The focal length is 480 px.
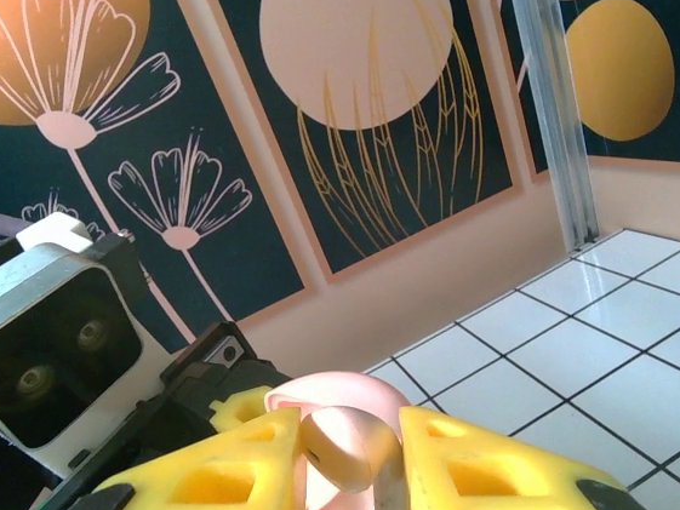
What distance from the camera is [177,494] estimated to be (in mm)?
65

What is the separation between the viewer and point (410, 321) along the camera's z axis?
72.2 cm

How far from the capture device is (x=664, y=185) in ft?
2.01

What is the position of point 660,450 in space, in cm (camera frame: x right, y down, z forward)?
(26.1, 15.9, 38.5)

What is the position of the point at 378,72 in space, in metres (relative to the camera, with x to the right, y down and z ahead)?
(0.050, -0.237, 0.621)

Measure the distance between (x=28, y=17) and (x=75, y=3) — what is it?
0.05 m

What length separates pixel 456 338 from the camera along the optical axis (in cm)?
61.9

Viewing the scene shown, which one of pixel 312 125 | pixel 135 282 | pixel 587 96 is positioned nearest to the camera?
pixel 135 282

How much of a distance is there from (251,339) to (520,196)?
45.6 centimetres

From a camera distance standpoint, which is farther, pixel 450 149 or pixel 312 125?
pixel 450 149

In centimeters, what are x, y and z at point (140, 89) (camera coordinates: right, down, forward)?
(-22.6, -18.8, 53.9)

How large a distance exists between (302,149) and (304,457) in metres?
0.56

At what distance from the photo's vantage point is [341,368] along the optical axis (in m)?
0.70

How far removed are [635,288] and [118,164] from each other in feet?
2.08

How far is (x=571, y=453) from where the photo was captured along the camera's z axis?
41.2 cm

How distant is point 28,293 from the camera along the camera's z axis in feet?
0.40

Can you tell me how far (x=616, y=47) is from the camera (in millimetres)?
589

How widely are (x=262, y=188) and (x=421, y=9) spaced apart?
0.31 meters

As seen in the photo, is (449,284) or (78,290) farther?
(449,284)

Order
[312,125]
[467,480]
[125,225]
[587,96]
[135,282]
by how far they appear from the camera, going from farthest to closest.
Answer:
[587,96]
[312,125]
[125,225]
[135,282]
[467,480]

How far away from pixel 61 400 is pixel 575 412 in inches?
17.68

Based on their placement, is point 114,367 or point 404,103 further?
point 404,103

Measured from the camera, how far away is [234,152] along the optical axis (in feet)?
1.93
